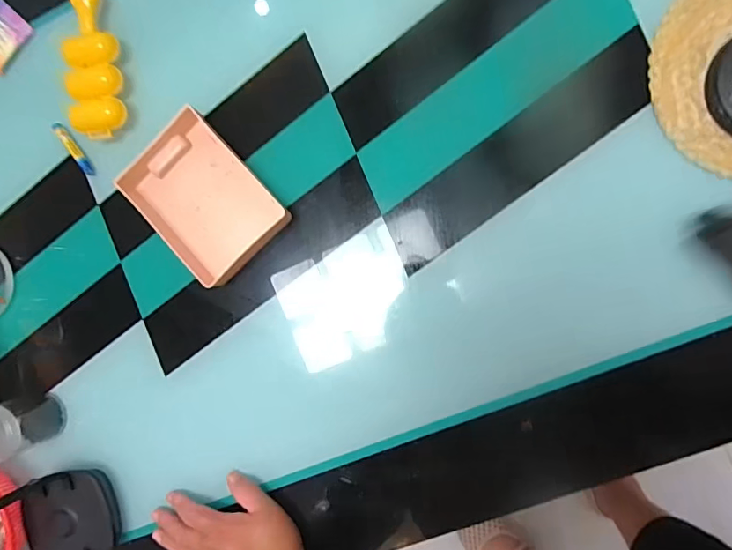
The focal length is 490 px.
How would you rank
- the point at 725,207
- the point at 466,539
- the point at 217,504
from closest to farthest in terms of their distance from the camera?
the point at 725,207 < the point at 217,504 < the point at 466,539

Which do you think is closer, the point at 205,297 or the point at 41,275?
the point at 205,297

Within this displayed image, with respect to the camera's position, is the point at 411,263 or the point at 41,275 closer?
the point at 411,263

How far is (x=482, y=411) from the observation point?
524 mm

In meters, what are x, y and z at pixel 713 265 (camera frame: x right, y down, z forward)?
(0.323, -0.008, 0.484)

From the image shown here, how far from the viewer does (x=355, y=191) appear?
0.513m

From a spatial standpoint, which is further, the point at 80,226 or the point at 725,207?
the point at 80,226

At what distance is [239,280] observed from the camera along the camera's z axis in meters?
0.524

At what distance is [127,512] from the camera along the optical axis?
1.765 feet

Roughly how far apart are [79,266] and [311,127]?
39.0cm

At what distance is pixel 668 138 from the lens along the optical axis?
48.5 centimetres

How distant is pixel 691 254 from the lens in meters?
0.490

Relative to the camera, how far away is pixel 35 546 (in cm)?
52.9

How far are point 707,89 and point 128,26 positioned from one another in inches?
23.45

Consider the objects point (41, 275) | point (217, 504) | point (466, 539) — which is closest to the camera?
point (217, 504)

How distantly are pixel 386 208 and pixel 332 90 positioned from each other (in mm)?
139

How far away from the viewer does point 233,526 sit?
1.606ft

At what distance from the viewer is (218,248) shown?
52.2 cm

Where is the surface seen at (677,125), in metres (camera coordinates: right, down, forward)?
(0.290, -0.139, 0.485)

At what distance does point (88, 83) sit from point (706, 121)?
62.3 centimetres

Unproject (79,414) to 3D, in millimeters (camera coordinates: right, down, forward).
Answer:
(-340, 165, 556)

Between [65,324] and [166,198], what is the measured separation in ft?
1.034

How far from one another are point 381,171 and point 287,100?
19.4 centimetres
